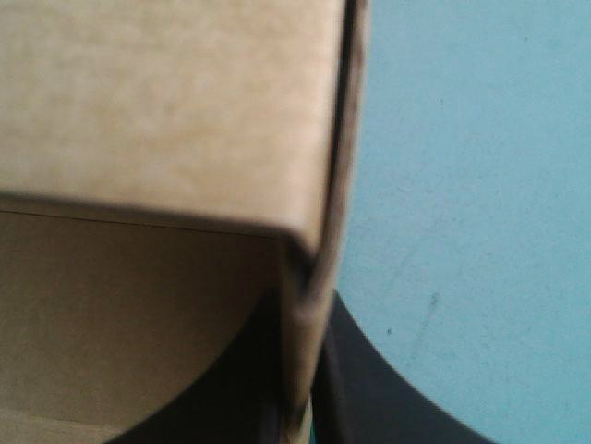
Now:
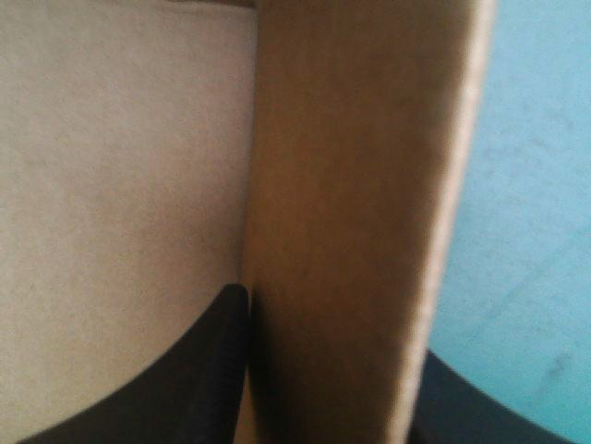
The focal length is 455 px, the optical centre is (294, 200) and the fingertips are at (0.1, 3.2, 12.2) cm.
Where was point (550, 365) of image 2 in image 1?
[430, 299]
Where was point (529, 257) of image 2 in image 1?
[407, 243]
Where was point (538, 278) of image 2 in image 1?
[414, 253]
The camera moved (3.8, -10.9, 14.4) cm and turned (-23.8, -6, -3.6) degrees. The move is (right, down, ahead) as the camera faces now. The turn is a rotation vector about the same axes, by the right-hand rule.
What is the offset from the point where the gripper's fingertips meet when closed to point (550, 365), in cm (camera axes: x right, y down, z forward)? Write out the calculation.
Same point in image 1: (430, 299)
Lens distortion: small
Corrected for the turn = (430, 299) rotated by (23.8, 6, 3.6) degrees = (482, 118)
Parallax in y = 118 − 365 = -247 px
Pixels from centre = 118 − 200 = -82 px
Depth = (focal length × move down − pixels from centre × move ahead) ÷ parallax = (455 × (-10.9) − (-82) × 14.4) ÷ (-247) = (-4959.5 − (-1180.8)) ÷ (-247) = -3778.7 ÷ (-247) = 15.3 cm
Right of the camera = (x − centre x) × depth ÷ focal length = (550 − 294) × 15.3 ÷ 455 = 8.6 cm
Down from the camera = (y − centre y) × depth ÷ focal length = (365 − 200) × 15.3 ÷ 455 = 5.5 cm
Offset = (right, down, depth) − fingertips = (8.6, 5.5, 15.3) − (0.1, 3.2, 12.2) = (8.5, 2.3, 3.1) cm
Is that point where the fingertips would close? no
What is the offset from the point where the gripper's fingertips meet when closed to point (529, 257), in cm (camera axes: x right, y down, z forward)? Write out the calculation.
Same point in image 1: (407, 243)
Lens distortion: small
Corrected for the turn = (407, 243) rotated by (23.8, 6, 3.6) degrees = (469, 56)
Parallax in y = 56 − 257 = -201 px
Pixels from centre = 56 − 200 = -144 px
Depth = (focal length × move down − pixels from centre × move ahead) ÷ parallax = (455 × (-10.9) − (-144) × 14.4) ÷ (-201) = (-4959.5 − (-2073.6)) ÷ (-201) = -2885.9 ÷ (-201) = 14.4 cm
Right of the camera = (x − centre x) × depth ÷ focal length = (529 − 294) × 14.4 ÷ 455 = 7.4 cm
Down from the camera = (y − centre y) × depth ÷ focal length = (257 − 200) × 14.4 ÷ 455 = 1.8 cm
Offset = (right, down, depth) − fingertips = (7.4, 1.8, 14.4) − (0.1, 3.2, 12.2) = (7.3, -1.4, 2.2) cm
Is that point where the fingertips would close? no
